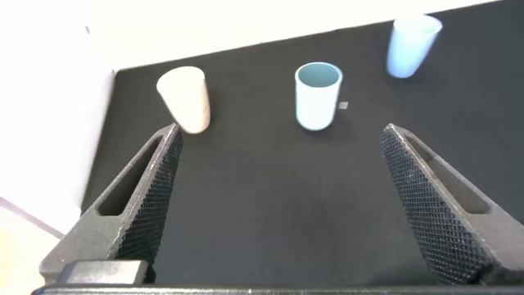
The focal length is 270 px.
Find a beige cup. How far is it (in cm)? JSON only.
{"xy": [181, 85], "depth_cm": 45.6}
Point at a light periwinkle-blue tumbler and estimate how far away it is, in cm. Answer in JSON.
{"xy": [417, 28], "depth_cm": 50.0}
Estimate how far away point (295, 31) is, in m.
0.712
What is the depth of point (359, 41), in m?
0.657
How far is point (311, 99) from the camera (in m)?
0.417
